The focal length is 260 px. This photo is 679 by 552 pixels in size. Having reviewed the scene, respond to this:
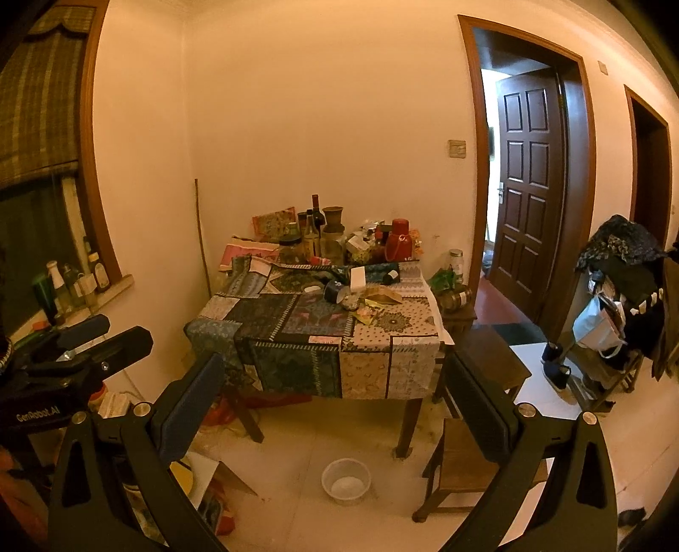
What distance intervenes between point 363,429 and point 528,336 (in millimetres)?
1436

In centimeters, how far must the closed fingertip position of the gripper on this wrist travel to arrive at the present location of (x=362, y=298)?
68.1

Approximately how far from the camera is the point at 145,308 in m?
1.012

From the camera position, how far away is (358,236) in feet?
3.992

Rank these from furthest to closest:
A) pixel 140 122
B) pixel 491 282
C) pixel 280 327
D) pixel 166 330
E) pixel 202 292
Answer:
1. pixel 491 282
2. pixel 202 292
3. pixel 166 330
4. pixel 140 122
5. pixel 280 327

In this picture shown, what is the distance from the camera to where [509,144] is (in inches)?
62.69

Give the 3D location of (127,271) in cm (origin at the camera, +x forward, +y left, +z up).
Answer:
(90.7, 91.0, 4.0)

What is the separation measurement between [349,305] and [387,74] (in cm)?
107.6

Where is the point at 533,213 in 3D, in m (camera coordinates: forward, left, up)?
(1.528, -1.559, 0.519)

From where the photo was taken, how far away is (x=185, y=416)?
0.244 ft

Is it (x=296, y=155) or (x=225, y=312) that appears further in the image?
(x=296, y=155)

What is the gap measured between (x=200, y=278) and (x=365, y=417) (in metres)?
1.236

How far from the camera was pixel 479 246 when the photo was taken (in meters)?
1.222

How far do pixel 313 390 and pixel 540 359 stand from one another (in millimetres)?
1557

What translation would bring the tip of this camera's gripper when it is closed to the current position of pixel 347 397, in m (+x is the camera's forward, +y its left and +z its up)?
(0.616, -0.047, -0.321)

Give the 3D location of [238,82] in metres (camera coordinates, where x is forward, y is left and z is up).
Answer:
(1.027, 0.495, 1.057)

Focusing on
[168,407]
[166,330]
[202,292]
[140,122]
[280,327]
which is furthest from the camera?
[202,292]

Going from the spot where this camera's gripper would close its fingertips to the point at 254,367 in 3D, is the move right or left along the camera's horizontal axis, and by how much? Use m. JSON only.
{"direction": "left", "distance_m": 0.238}

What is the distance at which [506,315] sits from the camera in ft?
5.914

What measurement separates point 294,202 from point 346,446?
1239mm

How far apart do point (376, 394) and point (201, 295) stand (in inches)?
48.41

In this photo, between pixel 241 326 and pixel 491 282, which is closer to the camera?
pixel 241 326

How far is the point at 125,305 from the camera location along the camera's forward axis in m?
0.887

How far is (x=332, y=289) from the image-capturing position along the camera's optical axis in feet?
2.666

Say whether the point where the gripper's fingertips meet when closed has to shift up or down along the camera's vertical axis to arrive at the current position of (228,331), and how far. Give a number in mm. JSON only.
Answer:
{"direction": "down", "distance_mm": 116}

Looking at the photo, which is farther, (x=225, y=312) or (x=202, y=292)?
(x=202, y=292)

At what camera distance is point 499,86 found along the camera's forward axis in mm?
1421
